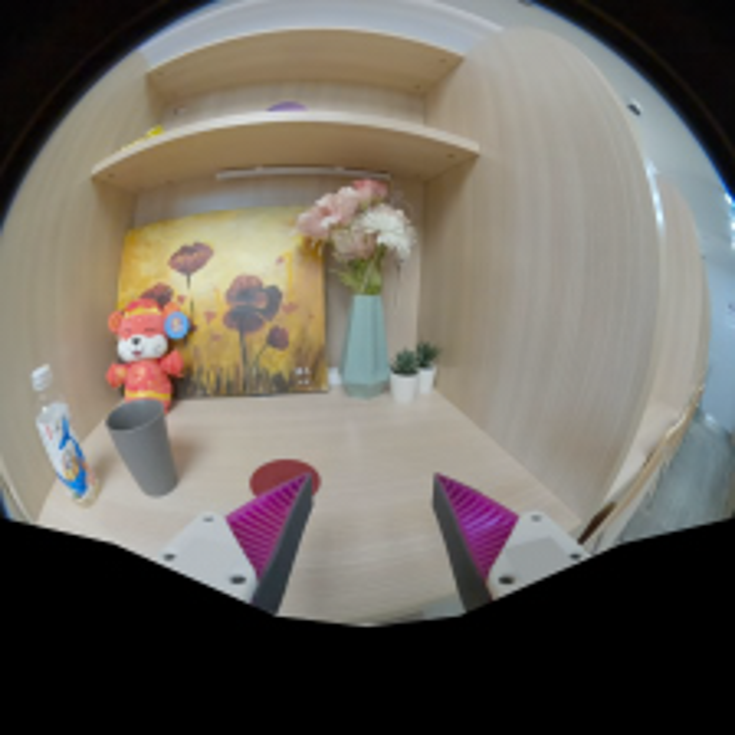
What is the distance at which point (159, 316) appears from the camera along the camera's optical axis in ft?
1.41

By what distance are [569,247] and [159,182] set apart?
0.79 m

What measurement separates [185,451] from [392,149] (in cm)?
63.0

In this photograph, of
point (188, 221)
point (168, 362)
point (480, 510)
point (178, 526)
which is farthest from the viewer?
point (188, 221)

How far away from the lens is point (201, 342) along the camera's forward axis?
0.51 m

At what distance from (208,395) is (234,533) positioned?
0.52m

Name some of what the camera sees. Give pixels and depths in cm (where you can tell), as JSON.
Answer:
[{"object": "grey cup", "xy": [142, 447], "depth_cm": 22.8}, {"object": "flat red coaster-like disc", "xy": [287, 477]}, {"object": "small potted plant", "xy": [411, 372], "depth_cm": 57.3}, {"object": "light wooden table", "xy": [362, 461], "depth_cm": 38.3}, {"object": "flower painting", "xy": [224, 303], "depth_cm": 51.8}]

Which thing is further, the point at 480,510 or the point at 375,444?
the point at 375,444

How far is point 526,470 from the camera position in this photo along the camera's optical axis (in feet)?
1.15

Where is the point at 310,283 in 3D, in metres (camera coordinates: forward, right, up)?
(0.562, -0.119, 0.169)

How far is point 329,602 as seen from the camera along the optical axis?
6.91 inches

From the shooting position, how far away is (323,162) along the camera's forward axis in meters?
0.50

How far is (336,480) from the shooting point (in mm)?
340

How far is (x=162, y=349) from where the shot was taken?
1.411ft

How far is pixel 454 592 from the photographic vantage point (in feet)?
0.60

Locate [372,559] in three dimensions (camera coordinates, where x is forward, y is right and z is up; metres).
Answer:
(0.226, 0.004, -0.182)

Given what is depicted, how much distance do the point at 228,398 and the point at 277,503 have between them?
0.50 meters

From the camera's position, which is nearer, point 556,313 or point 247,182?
point 556,313
